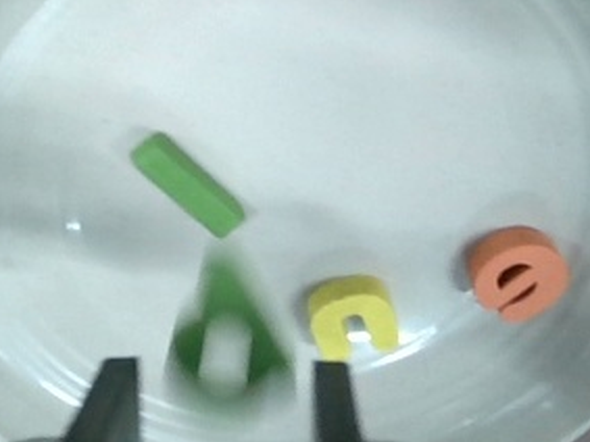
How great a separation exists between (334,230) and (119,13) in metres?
0.081

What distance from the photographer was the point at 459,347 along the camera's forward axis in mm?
240

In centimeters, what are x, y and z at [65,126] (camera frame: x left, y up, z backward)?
(5.6, 2.3, -19.3)

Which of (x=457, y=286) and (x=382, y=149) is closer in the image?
(x=382, y=149)

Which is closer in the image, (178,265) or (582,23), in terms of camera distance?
(582,23)

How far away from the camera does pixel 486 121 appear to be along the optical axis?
0.200 meters

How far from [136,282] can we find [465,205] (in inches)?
3.57

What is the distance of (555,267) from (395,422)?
7.0cm

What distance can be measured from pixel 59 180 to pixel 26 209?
12mm

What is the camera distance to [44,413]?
0.234 metres

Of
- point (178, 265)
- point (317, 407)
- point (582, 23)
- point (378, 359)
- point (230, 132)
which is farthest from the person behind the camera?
point (378, 359)

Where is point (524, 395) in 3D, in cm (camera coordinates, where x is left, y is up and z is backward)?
(-6.5, -4.9, -23.9)

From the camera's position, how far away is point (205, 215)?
0.678 ft

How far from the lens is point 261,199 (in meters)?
0.210

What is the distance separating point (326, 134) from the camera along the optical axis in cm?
20.0

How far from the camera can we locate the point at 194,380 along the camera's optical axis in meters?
0.242

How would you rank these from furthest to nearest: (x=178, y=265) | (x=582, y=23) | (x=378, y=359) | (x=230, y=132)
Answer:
(x=378, y=359) > (x=178, y=265) > (x=230, y=132) > (x=582, y=23)

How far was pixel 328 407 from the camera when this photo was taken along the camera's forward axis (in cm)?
14.3

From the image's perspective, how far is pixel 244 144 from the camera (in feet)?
0.657

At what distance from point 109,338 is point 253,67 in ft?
0.302

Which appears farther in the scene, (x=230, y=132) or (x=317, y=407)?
(x=230, y=132)

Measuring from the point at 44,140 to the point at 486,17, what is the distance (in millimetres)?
109

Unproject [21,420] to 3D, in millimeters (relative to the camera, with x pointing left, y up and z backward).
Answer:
(76, -55, -230)
